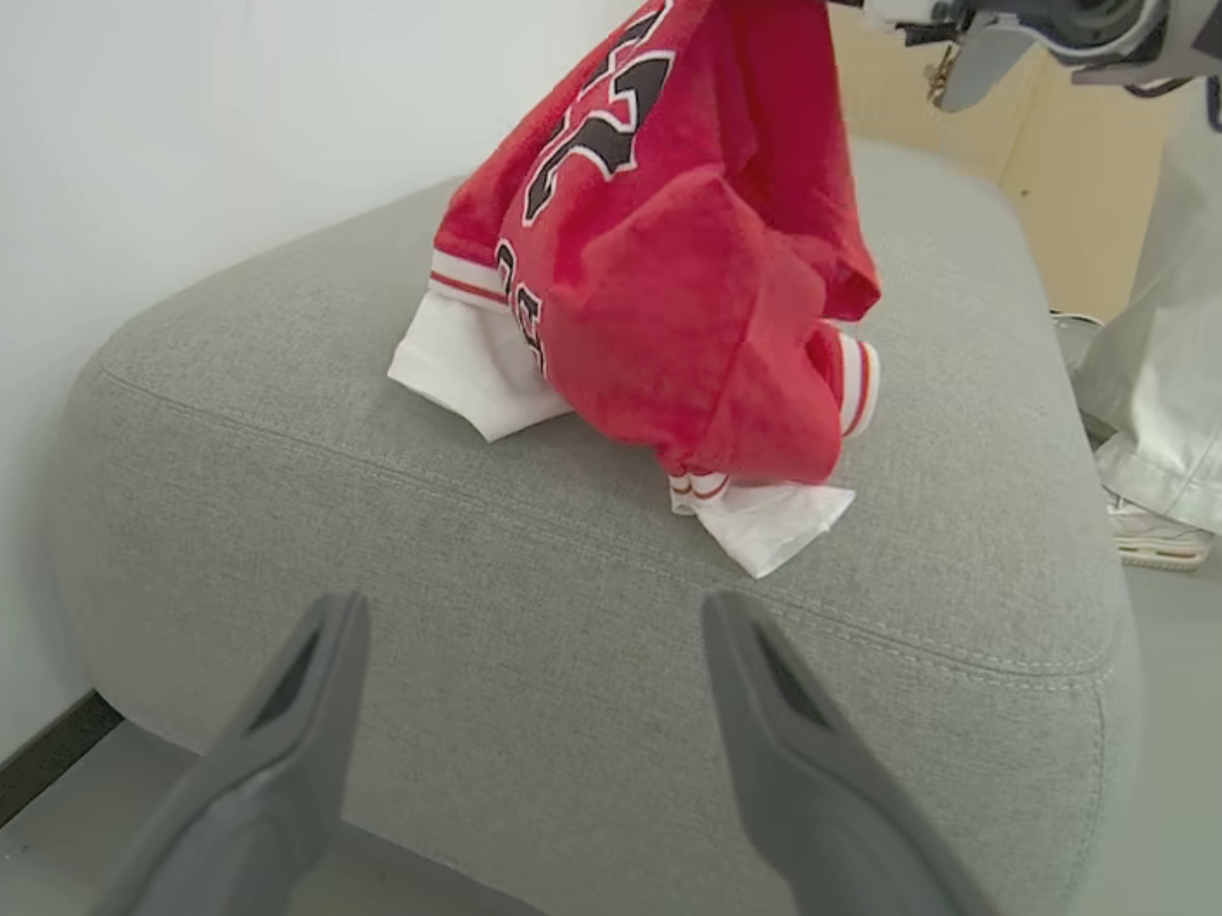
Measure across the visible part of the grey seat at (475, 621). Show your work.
Actual span ≈ 53.2 cm
Endpoints: (88, 661), (1111, 556)
Span in pixels = √((1111 - 88)² + (661 - 556)²) = 1028 px
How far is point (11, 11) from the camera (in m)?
0.39
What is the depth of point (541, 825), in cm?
39.3
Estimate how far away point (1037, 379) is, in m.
0.52
